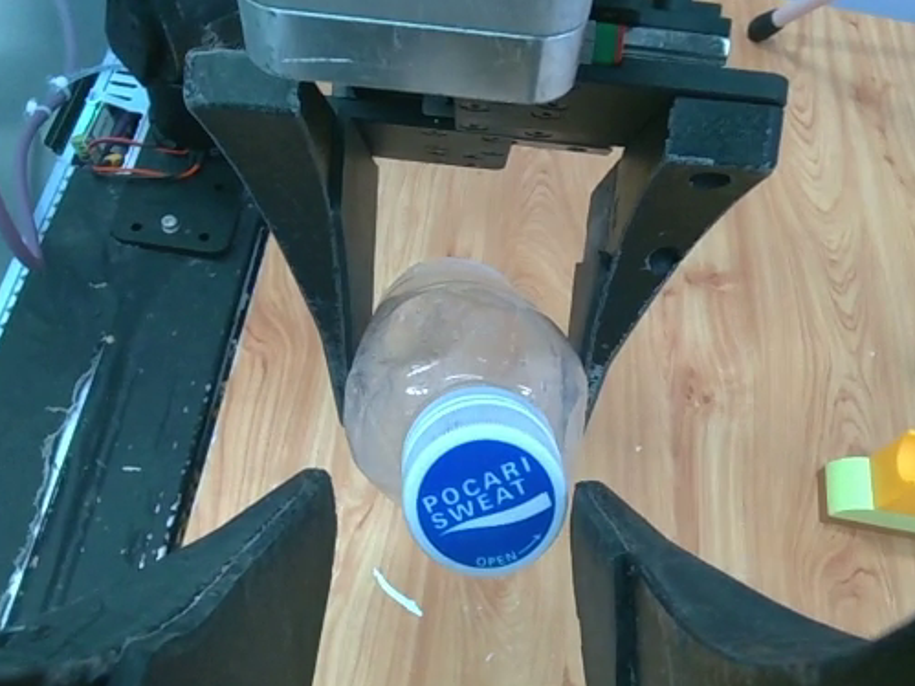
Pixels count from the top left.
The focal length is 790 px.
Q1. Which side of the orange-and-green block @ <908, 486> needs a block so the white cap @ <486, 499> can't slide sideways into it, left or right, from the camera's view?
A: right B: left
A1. B

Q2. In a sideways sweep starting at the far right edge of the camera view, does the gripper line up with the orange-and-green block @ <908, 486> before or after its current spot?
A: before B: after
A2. A

